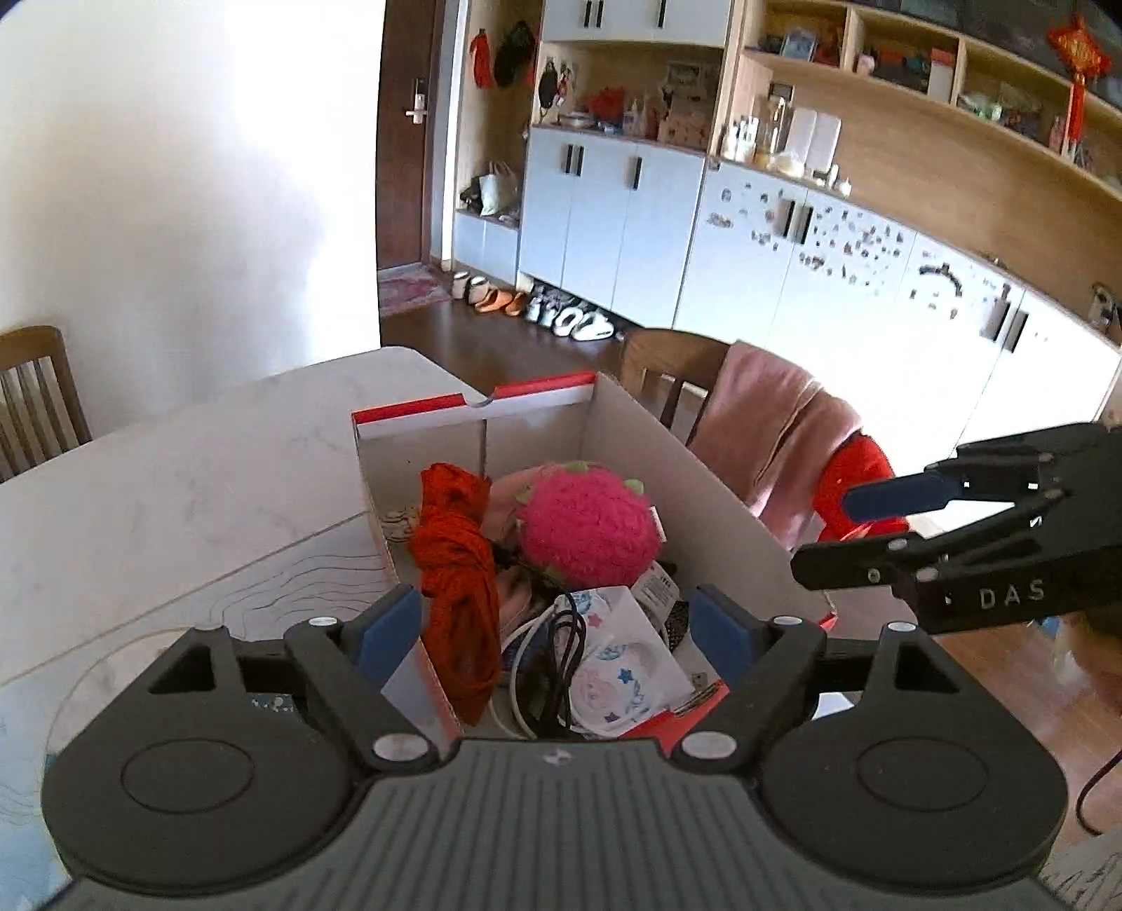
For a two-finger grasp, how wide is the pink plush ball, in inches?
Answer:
approximately 3.4 inches
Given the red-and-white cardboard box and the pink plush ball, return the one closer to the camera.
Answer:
the pink plush ball
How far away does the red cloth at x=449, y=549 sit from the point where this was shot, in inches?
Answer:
approximately 11.5 inches
